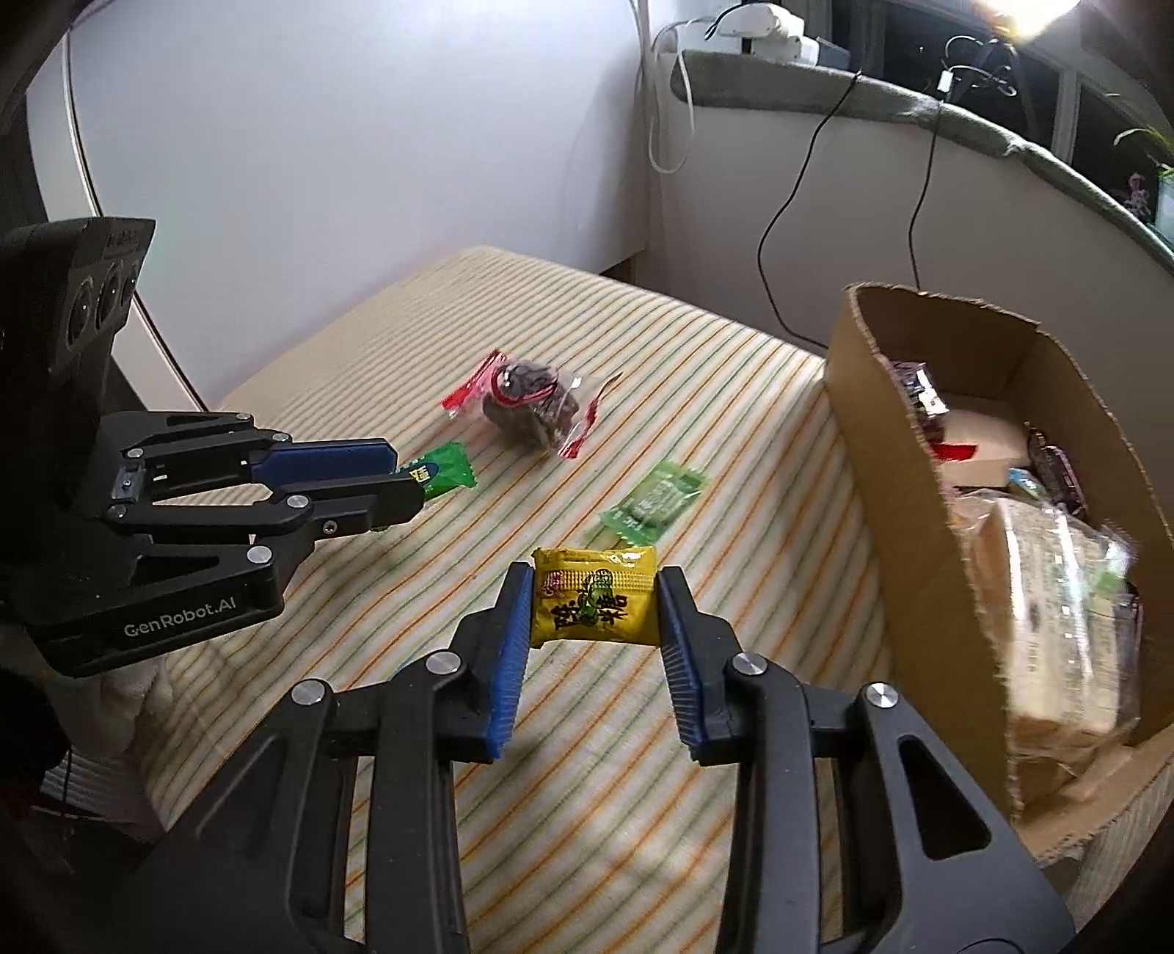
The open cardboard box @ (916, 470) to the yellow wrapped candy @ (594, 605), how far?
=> 4.5 in
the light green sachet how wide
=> 0.9 in
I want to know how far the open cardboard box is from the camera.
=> 4.8 in
